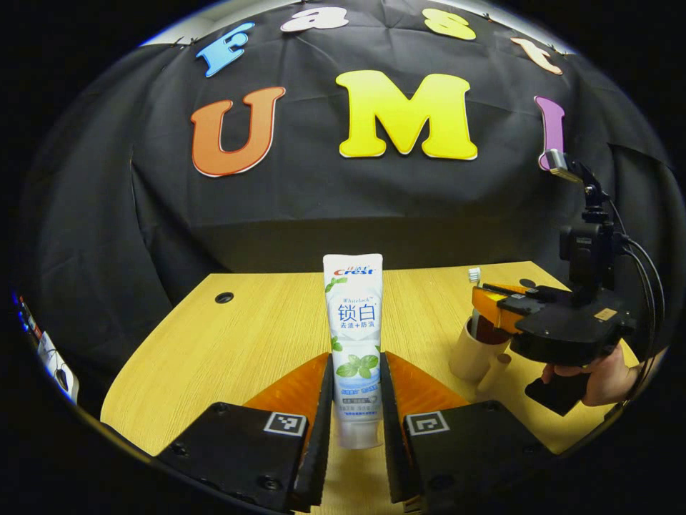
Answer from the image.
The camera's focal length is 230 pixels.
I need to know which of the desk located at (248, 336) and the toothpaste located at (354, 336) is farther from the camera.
the desk
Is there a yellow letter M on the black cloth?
Yes, there is.
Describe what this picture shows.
A gripper with orange fingers holds a tube of Crest toothpaste over a light wooden table, while a hand at the right holds a second gripper near a cup, with colourful letters on a black cloth behind.
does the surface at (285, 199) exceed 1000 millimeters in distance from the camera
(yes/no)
no
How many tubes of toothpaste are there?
There is one tube of toothpaste.
